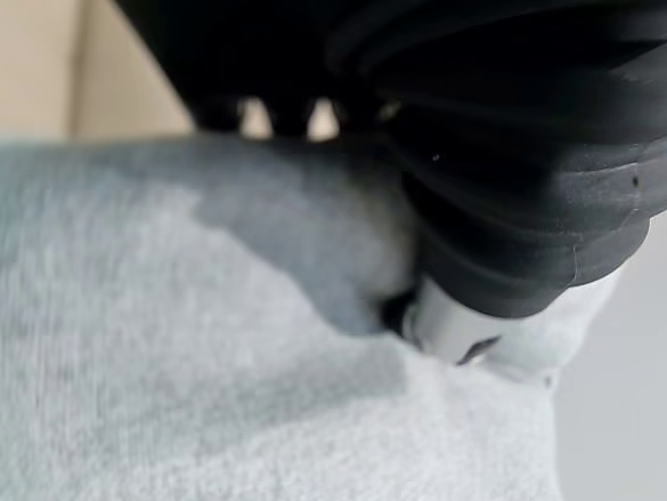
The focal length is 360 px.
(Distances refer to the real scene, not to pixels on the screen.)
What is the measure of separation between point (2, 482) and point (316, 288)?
0.066 metres

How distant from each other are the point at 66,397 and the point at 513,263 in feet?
0.279

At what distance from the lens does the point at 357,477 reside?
77 mm

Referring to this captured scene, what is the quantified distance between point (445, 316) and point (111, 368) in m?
0.070

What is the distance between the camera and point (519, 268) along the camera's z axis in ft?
0.206

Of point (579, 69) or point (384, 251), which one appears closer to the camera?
point (579, 69)

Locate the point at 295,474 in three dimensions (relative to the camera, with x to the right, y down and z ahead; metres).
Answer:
(-0.008, 0.046, 0.072)

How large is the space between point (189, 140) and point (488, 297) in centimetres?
7.1

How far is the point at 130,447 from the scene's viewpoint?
0.065 metres

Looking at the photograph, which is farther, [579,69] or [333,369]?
[333,369]

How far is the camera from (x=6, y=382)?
0.211 feet

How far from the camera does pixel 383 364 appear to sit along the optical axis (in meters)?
0.088

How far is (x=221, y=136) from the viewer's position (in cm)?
8.1

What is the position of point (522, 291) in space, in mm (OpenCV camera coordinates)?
(36, 8, 67)

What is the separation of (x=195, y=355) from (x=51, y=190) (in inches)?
1.67

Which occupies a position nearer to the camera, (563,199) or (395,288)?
(563,199)

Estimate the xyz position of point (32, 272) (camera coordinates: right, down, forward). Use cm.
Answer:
(-5.7, 0.4, 6.9)

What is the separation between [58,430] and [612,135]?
0.102 m

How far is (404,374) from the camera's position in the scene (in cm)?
8.8

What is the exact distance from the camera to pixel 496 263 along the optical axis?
6.3 centimetres

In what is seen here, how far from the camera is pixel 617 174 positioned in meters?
0.054
